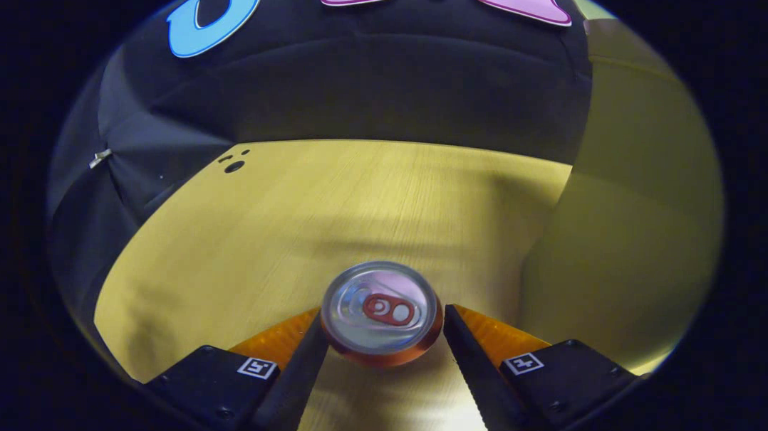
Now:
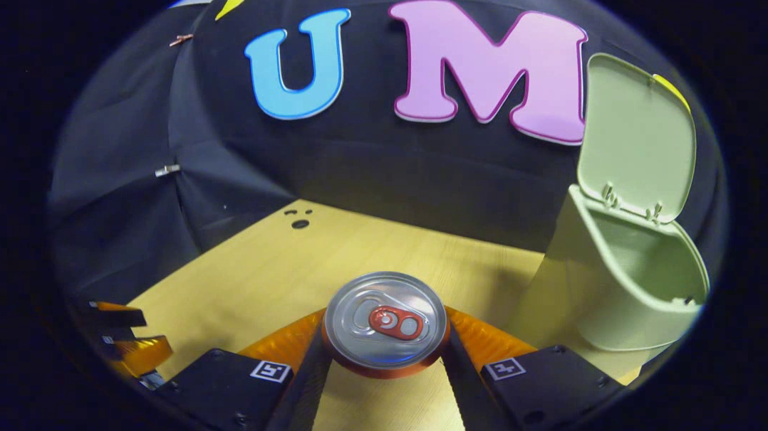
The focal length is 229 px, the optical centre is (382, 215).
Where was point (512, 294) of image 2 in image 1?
[522, 206]
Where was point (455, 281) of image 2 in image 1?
[439, 193]
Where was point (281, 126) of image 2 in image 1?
[197, 65]
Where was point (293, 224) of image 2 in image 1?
[227, 169]
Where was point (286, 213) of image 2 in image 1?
[221, 160]
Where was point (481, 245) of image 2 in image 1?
[463, 152]
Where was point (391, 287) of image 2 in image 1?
moved
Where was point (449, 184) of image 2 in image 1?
[406, 73]
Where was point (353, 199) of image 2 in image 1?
[291, 123]
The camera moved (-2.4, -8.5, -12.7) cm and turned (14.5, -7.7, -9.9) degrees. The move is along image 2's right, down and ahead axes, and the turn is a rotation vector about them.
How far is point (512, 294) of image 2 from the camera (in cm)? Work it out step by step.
Same point in image 1: (522, 206)
Lens distortion: too large to triangulate
Depth by eye ~ 37.6 cm
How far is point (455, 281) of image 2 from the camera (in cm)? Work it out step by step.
Same point in image 1: (439, 193)
Lens distortion: too large to triangulate
Depth by eye ~ 42.7 cm
